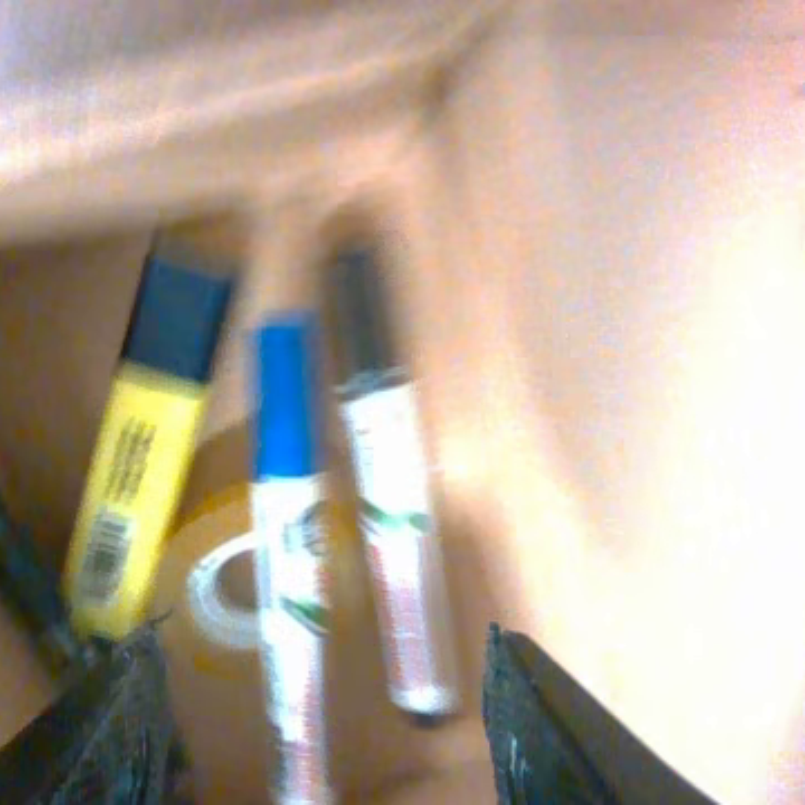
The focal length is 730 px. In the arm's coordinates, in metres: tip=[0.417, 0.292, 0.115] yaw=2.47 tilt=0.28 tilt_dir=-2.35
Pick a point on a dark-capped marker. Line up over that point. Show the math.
Dark-capped marker: pixel (394, 537)
Where the gripper would land: (320, 473)
Error right in the image ≈ 0.022 m
Error up in the image ≈ -0.022 m
Image right, in the arm's axes = (cos(yaw), sin(yaw)) = (cos(2.47), sin(2.47)) = (-0.783, 0.622)
Image up, in the arm's axes = (-sin(yaw), cos(yaw)) = (-0.622, -0.783)
Move = error right × image right + error up × image up = 0.022 × (-0.783, 0.622) + (-0.022) × (-0.622, -0.783) = (-0.004, 0.031) m
New position = tip + move = (0.417, 0.292) + (-0.004, 0.031) = (0.413, 0.323) m
Length of the move = √((-0.004)² + 0.031²) = 0.031 m
Lined up already (within 0.02 m)? 0.031 ≥ 0.02, so no
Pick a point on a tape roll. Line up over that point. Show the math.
Tape roll: pixel (222, 586)
Where the gripper would land: (320, 473)
Error right in the image ≈ -0.029 m
Error up in the image ≈ -0.038 m
Image right, in the arm's axes = (cos(yaw), sin(yaw)) = (cos(2.47), sin(2.47)) = (-0.783, 0.622)
Image up, in the arm's axes = (-sin(yaw), cos(yaw)) = (-0.622, -0.783)
Move = error right × image right + error up × image up = -0.029 × (-0.783, 0.622) + (-0.038) × (-0.622, -0.783) = (0.046, 0.012) m
New position = tip + move = (0.417, 0.292) + (0.046, 0.012) = (0.463, 0.304) m
Length of the move = √(0.046² + 0.012²) = 0.048 m
Lined up already (within 0.02 m)? 0.048 ≥ 0.02, so no
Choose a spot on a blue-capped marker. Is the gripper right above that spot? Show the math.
Blue-capped marker: pixel (287, 562)
Where the gripper would land: (320, 473)
Error right in the image ≈ -0.008 m
Error up in the image ≈ -0.023 m
Image right, in the arm's axes = (cos(yaw), sin(yaw)) = (cos(2.47), sin(2.47)) = (-0.783, 0.622)
Image up, in the arm's axes = (-sin(yaw), cos(yaw)) = (-0.622, -0.783)
Move = error right × image right + error up × image up = -0.008 × (-0.783, 0.622) + (-0.023) × (-0.622, -0.783) = (0.021, 0.013) m
New position = tip + move = (0.417, 0.292) + (0.021, 0.013) = (0.438, 0.305) m
Length of the move = √(0.021² + 0.013²) = 0.025 m
Lined up (within 0.02 m)? 0.025 ≥ 0.02, so no
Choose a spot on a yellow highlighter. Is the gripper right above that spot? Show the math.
Yellow highlighter: pixel (141, 457)
Where the gripper would land: (320, 473)
Error right in the image ≈ -0.049 m
Error up in the image ≈ 0.003 m
Image right, in the arm's axes = (cos(yaw), sin(yaw)) = (cos(2.47), sin(2.47)) = (-0.783, 0.622)
Image up, in the arm's axes = (-sin(yaw), cos(yaw)) = (-0.622, -0.783)
Move = error right × image right + error up × image up = -0.049 × (-0.783, 0.622) + 0.003 × (-0.622, -0.783) = (0.037, -0.033) m
New position = tip + move = (0.417, 0.292) + (0.037, -0.033) = (0.454, 0.259) m
Length of the move = √(0.037² + (-0.033)²) = 0.050 m
Lined up (within 0.02 m)? 0.050 ≥ 0.02, so no
